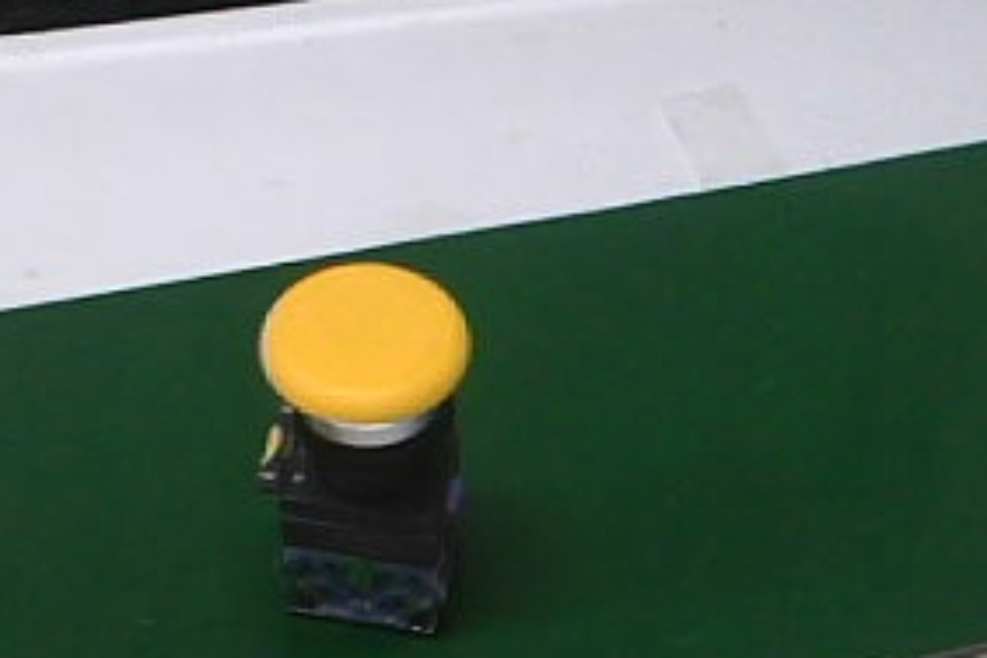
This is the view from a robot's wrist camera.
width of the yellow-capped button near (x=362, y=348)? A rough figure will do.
0.04 meters

